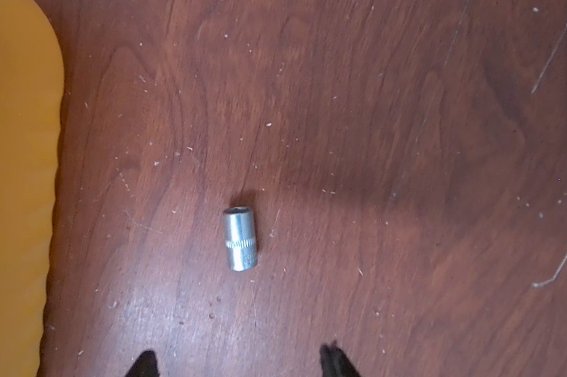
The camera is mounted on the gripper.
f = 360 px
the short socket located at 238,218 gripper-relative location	0 inches to the left / 0 inches up / 3 inches forward
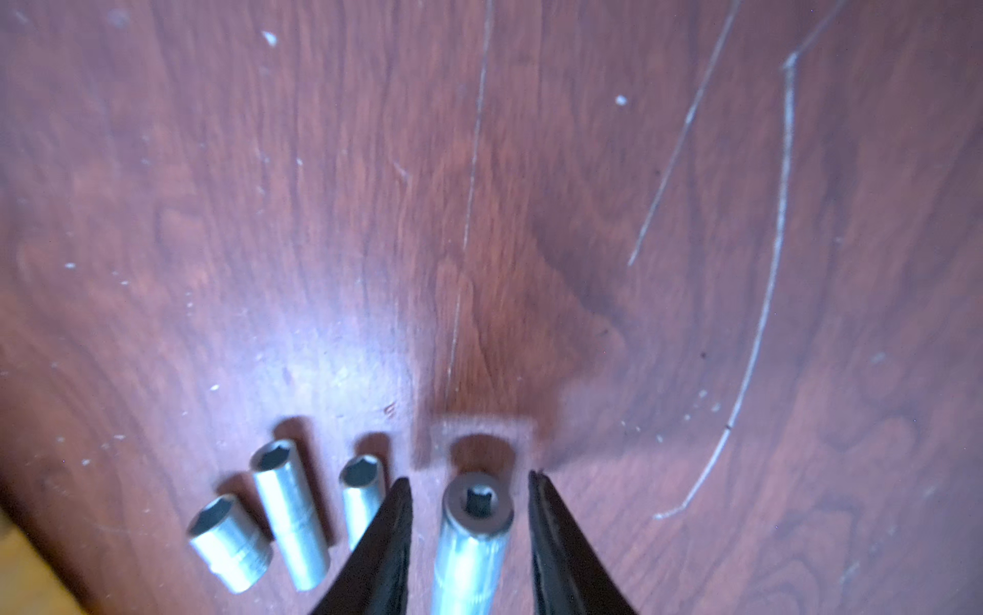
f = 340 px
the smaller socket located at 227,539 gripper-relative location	3 inches to the left / 1 inch down / 0 inches back
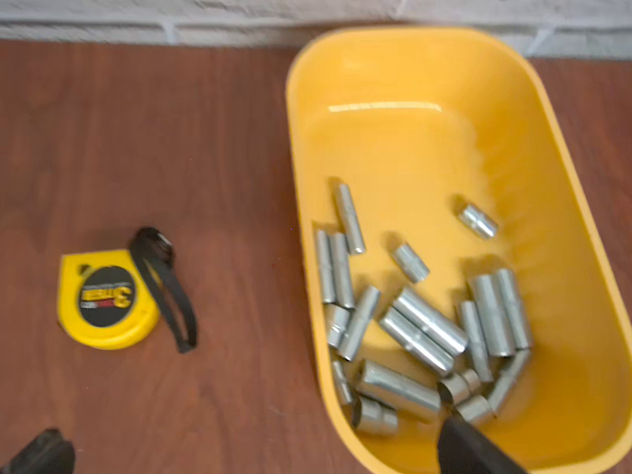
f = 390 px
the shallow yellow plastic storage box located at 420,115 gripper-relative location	5 inches to the right / 0 inches up / 10 inches forward
